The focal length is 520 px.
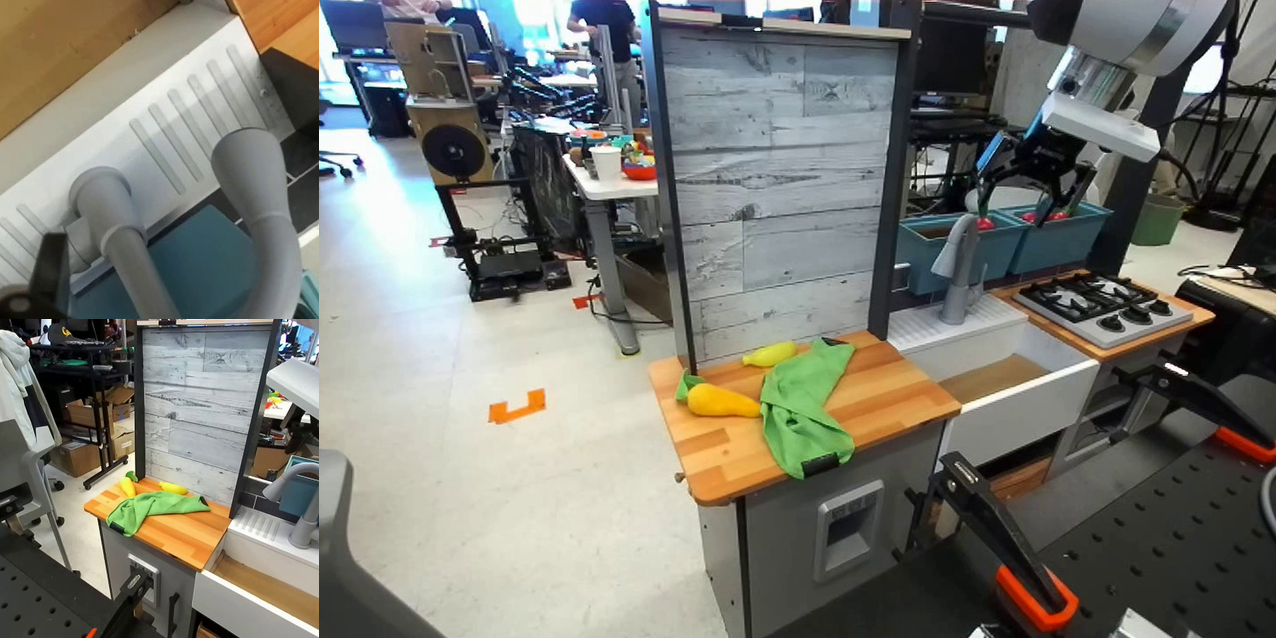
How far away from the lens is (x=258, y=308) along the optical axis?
220 mm

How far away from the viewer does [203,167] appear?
43.4 centimetres

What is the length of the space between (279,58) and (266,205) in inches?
7.13

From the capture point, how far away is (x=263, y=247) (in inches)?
9.21

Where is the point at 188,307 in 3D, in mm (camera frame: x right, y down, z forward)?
(17, 90, 313)

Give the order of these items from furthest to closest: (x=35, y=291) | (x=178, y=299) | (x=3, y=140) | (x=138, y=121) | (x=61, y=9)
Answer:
(x=3, y=140) → (x=61, y=9) → (x=138, y=121) → (x=178, y=299) → (x=35, y=291)

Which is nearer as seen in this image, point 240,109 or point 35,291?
point 35,291

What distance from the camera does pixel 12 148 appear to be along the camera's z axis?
44.2 centimetres

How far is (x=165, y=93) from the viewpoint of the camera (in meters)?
0.396

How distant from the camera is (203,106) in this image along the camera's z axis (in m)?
0.411

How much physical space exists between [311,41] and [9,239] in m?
0.281

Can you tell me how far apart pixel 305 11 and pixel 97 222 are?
22.1 cm

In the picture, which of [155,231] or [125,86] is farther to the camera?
[155,231]

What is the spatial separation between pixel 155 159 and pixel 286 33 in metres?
0.137

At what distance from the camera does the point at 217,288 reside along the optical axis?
12.24 inches

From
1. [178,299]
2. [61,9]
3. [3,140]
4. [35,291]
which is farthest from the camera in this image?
[3,140]

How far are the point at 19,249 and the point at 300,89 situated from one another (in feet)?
0.802

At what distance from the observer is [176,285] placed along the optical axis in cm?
33.6

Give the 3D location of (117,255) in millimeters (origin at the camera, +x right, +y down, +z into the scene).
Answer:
(-27, 61, 326)

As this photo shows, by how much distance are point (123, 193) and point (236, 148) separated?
0.451ft

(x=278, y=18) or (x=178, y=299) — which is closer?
(x=178, y=299)

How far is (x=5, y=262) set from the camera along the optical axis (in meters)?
0.409

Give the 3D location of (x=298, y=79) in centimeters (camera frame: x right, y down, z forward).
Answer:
(9.4, -5.4, 36.8)
